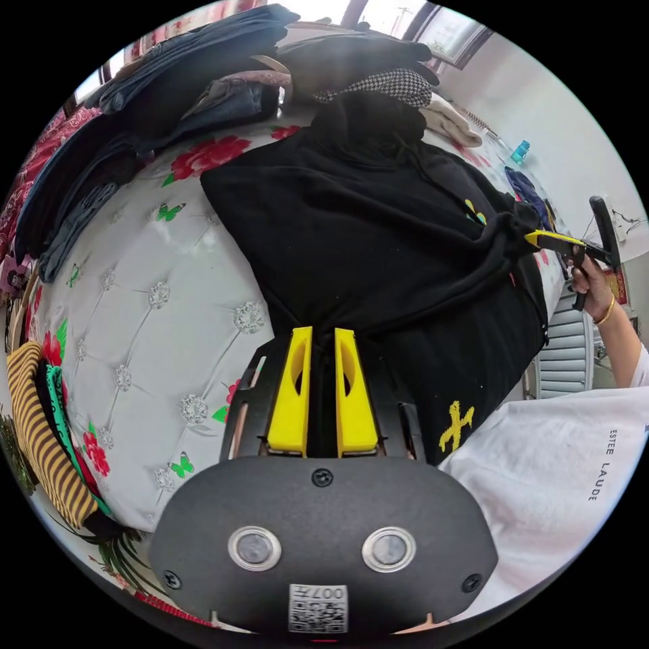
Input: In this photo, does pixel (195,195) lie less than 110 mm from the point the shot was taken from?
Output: No.
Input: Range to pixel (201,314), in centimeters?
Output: Around 20.4 cm.
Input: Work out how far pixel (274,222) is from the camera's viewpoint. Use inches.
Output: It's 8.7 in away.
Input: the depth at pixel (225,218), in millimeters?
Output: Pixel (225,218) sits about 219 mm away.
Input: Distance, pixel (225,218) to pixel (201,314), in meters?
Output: Roughly 0.139 m in a straight line.
